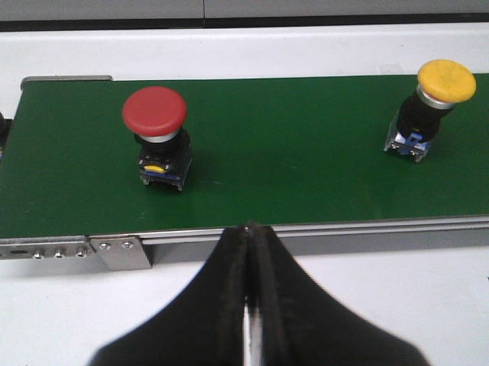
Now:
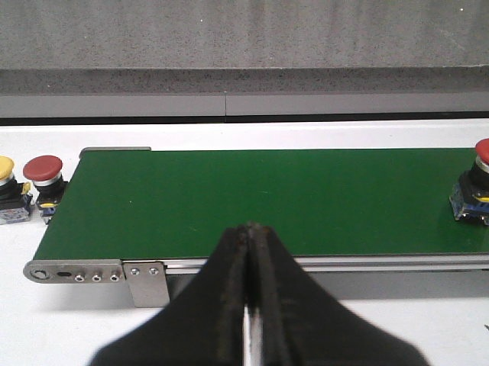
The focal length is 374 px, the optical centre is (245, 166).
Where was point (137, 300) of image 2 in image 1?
[111, 265]
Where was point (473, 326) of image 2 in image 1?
[474, 278]
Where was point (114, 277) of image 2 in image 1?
[80, 254]
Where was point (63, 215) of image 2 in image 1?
[8, 175]
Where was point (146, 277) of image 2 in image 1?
[119, 250]
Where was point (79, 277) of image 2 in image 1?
[37, 256]
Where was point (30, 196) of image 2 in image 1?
out of view
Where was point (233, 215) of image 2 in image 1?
[219, 171]
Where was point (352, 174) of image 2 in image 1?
[361, 111]
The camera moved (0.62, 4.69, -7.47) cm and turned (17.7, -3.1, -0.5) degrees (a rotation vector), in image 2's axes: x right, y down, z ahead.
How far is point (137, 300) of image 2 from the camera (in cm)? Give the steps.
Match in image 1: (111, 265)
Lens distortion: small
With the camera's turn undone = (111, 265) rotated by (-17.7, 3.1, 0.5) degrees = (115, 400)
Shift in y = 400 − 300 = 100 px
Pixels from centre = 400 − 166 = 234 px
Depth = (focal length × move down − pixels from centre × move ahead) / shift = (374 × 4.69 − 234 × (-7.47)) / 100 = (1754.06 − (-1747.98)) / 100 = 3502.04 / 100 = 35.0 cm
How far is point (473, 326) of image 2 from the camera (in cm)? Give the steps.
Match in image 1: (474, 278)
Lens distortion: small
With the camera's turn undone = (474, 278) rotated by (-17.7, 3.1, 0.5) degrees = (543, 433)
Shift in y = 433 − 326 = 107 px
Pixels from centre = 433 − 166 = 267 px
Depth = (focal length × move down − pixels from centre × move ahead) / shift = (374 × 4.69 − 267 × (-7.47)) / 107 = (1754.06 − (-1994.49)) / 107 = 3748.55 / 107 = 35.0 cm
